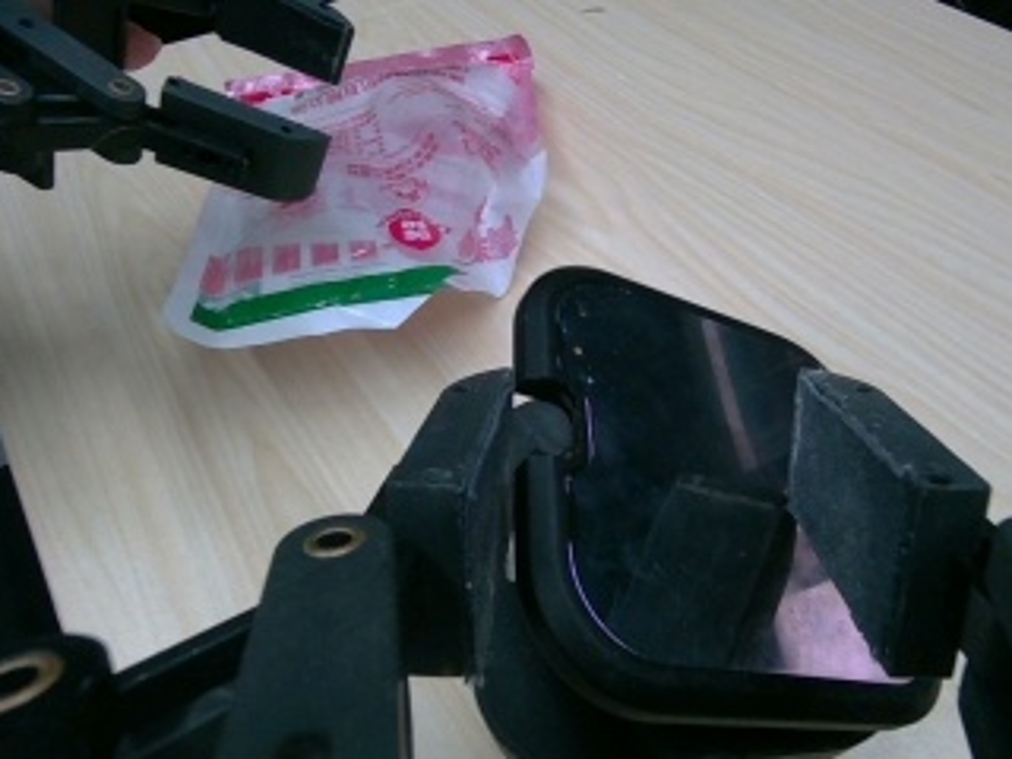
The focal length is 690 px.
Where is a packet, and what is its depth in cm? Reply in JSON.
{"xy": [324, 264], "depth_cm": 23.4}
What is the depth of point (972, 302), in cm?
29.2
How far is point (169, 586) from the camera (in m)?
0.203
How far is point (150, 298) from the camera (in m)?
0.278
